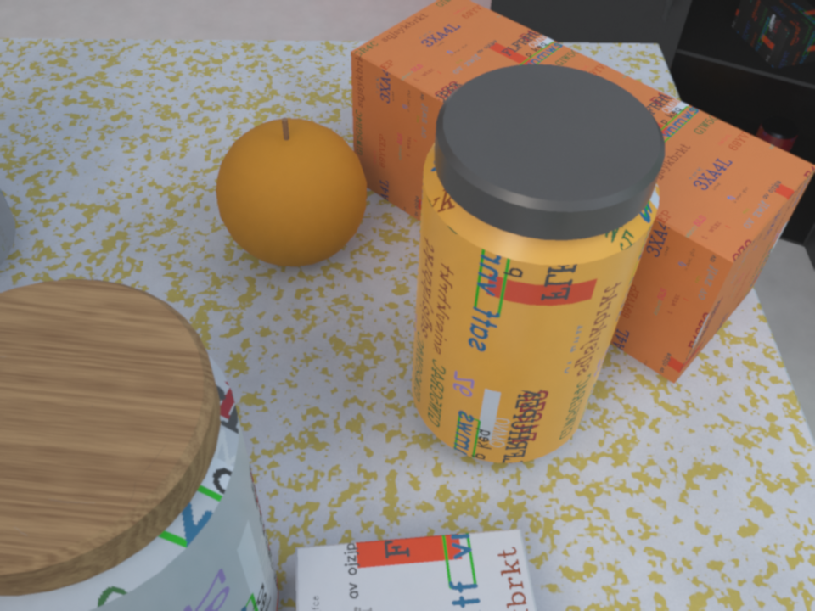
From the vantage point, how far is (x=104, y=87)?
18.75 inches

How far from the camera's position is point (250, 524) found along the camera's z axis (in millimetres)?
223

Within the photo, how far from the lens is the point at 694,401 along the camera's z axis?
0.349 metres

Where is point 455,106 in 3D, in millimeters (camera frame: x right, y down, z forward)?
(14, -59, 247)

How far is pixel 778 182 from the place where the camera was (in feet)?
1.057

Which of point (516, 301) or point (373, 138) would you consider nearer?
point (516, 301)

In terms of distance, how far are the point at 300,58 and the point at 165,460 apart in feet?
1.220

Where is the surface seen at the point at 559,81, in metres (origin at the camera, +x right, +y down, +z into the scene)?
(0.047, -0.070, 0.256)

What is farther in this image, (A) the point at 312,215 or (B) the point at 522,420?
(A) the point at 312,215

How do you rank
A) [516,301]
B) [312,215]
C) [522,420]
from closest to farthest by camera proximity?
[516,301] < [522,420] < [312,215]

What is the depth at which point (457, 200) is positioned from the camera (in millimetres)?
238

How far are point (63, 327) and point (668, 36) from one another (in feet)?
4.219

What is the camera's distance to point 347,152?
1.198ft

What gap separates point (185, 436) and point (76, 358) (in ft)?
0.115

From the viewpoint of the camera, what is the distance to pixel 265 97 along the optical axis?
0.475 metres

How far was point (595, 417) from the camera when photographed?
0.343 m

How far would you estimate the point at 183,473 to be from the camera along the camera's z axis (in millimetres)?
176

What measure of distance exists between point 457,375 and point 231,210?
13.3cm

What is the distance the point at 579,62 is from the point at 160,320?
0.807 feet

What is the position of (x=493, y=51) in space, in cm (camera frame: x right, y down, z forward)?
(3.9, -11.5, 37.4)

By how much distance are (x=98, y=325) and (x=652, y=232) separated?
0.205m

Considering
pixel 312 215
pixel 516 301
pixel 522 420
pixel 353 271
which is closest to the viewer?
pixel 516 301

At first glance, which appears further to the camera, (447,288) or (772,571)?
(772,571)
